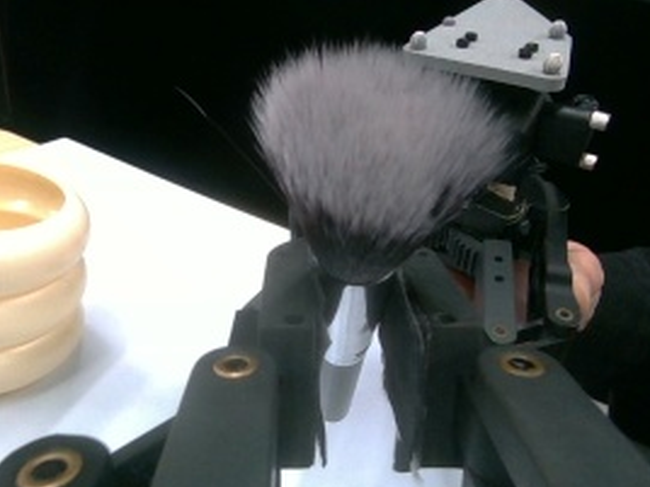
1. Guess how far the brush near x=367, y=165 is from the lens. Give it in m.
0.068 m
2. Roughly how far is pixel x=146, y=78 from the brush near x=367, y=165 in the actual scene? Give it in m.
1.252 m
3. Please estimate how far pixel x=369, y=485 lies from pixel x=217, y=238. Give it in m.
0.263 m
